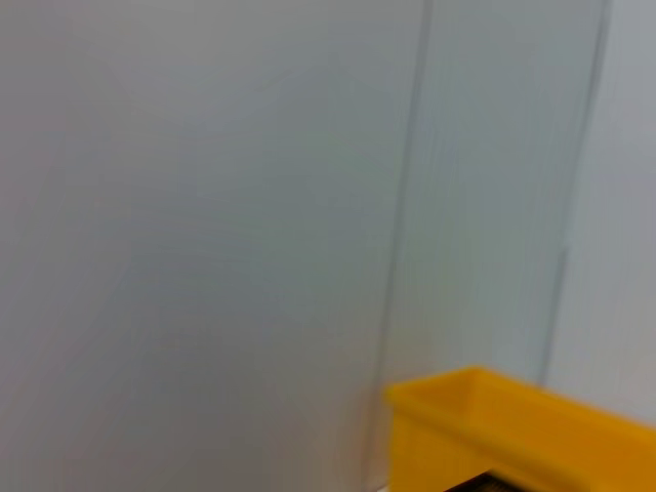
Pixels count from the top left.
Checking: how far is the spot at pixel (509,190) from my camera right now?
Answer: It's roughly 0.70 m from the lens.
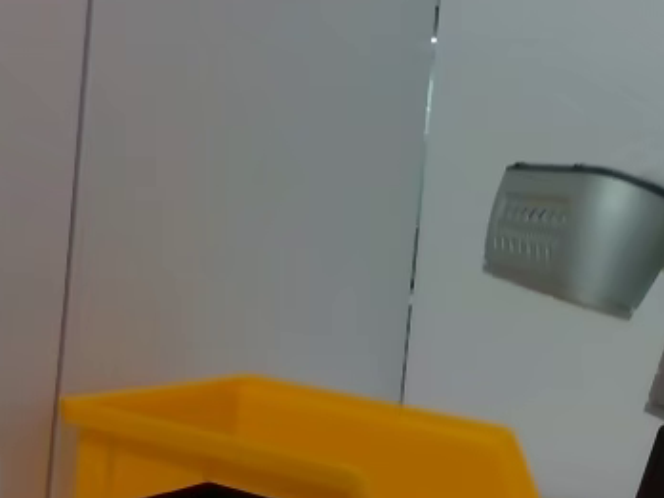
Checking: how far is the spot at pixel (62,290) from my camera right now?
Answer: It's roughly 0.61 m from the lens.
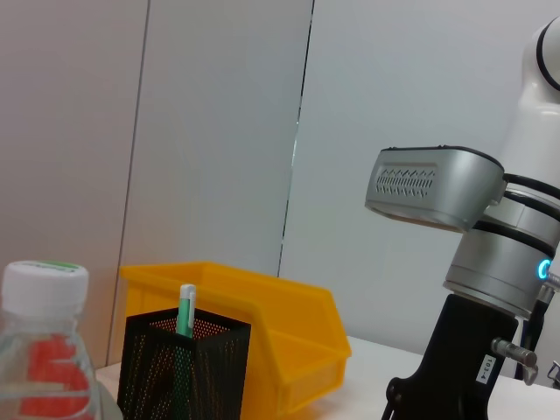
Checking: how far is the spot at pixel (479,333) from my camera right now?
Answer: It's roughly 0.36 m from the lens.
